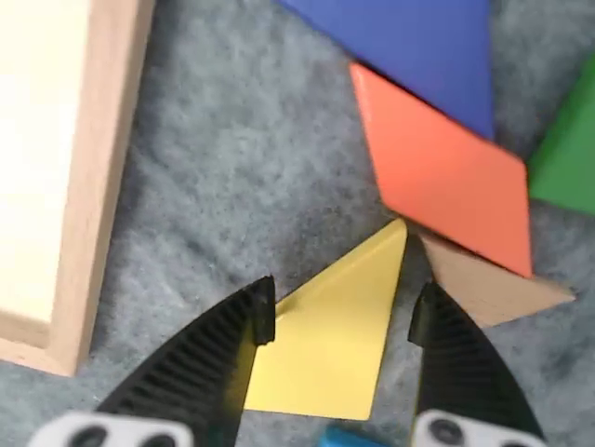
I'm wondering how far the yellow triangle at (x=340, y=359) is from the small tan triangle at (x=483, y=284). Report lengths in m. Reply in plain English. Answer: I get 0.047 m.
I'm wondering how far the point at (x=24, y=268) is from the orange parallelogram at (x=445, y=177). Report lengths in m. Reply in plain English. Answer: I get 0.119 m.
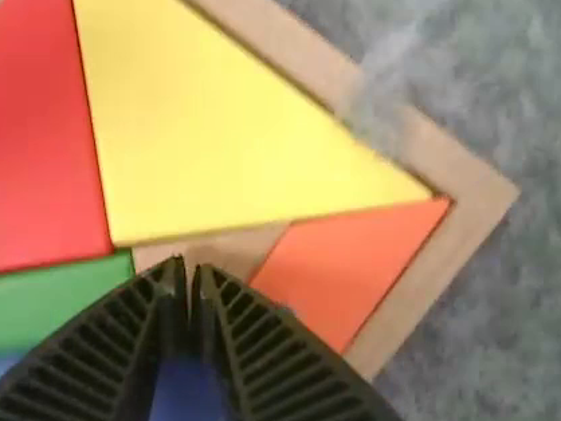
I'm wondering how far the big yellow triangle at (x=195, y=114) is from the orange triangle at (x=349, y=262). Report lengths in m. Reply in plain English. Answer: I get 0.045 m.
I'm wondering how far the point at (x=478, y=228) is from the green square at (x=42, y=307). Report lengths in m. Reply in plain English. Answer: I get 0.093 m.
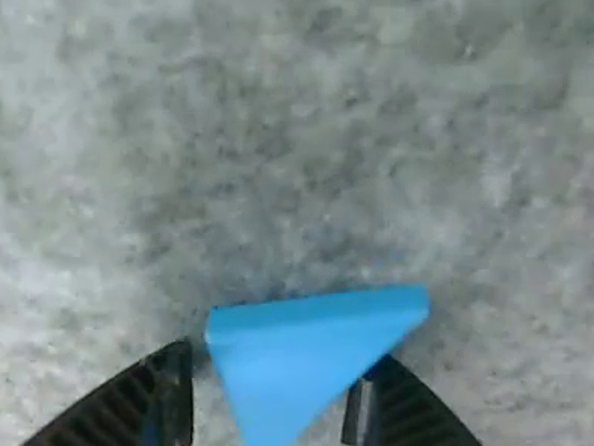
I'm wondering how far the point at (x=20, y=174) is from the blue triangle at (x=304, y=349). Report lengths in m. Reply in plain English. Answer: I get 0.049 m.
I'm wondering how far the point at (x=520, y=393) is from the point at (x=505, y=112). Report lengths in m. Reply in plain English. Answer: I get 0.055 m.
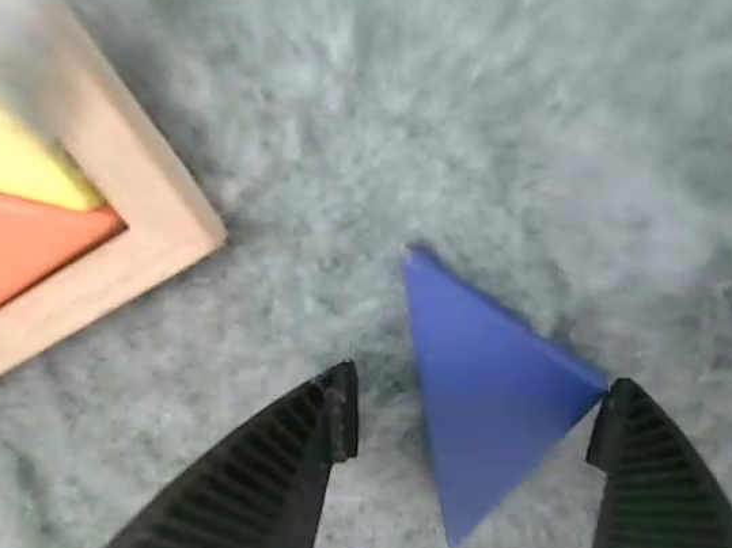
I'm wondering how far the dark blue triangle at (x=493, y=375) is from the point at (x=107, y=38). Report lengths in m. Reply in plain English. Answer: I get 0.085 m.
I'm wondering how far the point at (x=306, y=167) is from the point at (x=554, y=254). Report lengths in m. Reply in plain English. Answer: I get 0.048 m.
